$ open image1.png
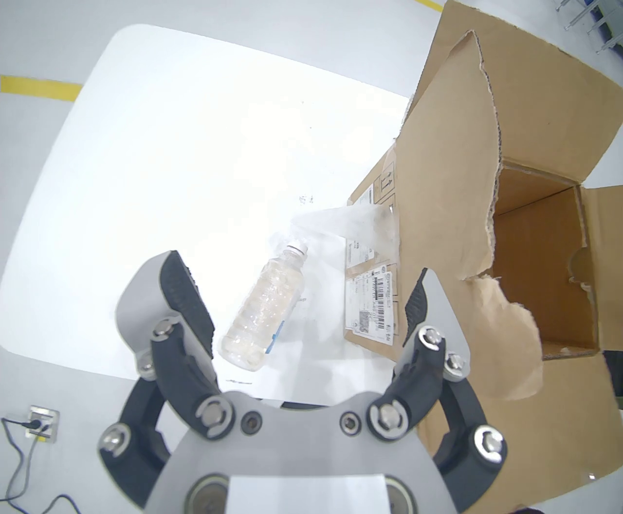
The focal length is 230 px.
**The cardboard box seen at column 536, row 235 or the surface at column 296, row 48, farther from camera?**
The surface at column 296, row 48 is further.

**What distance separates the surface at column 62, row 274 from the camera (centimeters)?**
30.5 centimetres.

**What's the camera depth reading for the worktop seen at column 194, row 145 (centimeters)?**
Estimated at 37.0 centimetres.

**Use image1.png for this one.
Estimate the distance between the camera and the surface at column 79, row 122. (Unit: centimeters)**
The camera is 34.1 centimetres from the surface at column 79, row 122.

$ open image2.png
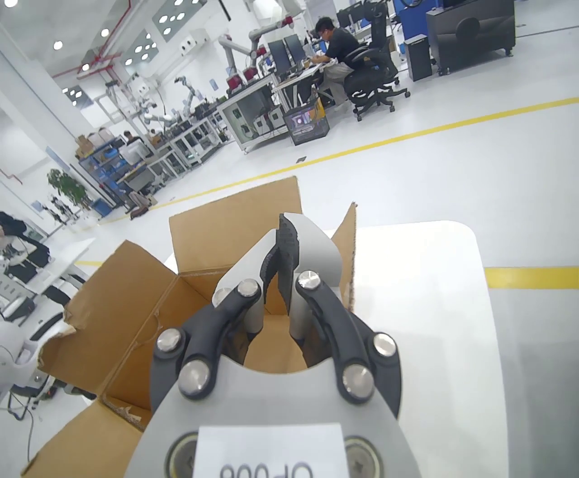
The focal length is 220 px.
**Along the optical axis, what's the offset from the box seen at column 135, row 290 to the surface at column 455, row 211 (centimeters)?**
The surface at column 455, row 211 is farther by 76.5 centimetres.

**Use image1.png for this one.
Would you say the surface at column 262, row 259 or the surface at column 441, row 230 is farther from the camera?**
The surface at column 262, row 259.

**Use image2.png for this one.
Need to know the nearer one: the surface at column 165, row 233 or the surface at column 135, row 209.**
The surface at column 165, row 233 sits closer.

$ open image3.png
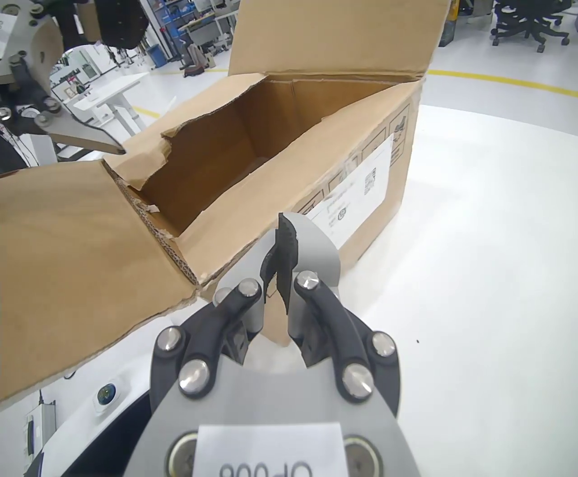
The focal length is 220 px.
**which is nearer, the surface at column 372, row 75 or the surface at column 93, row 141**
Should be the surface at column 93, row 141.

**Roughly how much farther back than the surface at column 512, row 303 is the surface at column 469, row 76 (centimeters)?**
Close to 131.4 centimetres.

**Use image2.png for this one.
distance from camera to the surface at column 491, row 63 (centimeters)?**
Roughly 219.1 centimetres.

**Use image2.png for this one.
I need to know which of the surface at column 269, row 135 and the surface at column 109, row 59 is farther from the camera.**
It would be the surface at column 109, row 59.

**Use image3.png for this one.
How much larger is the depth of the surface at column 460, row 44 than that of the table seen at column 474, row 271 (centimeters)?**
Just about 163.5 centimetres.

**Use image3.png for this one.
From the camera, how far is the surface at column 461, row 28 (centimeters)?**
Around 205.6 centimetres.

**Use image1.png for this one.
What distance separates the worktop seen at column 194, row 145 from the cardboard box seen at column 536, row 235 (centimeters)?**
That's roughly 54.0 centimetres.

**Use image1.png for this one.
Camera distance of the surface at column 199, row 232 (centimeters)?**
Looks like 35.0 centimetres.

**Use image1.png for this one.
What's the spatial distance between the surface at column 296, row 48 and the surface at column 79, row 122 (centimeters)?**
~125.5 centimetres

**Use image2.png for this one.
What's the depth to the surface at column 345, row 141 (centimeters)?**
235.8 centimetres.

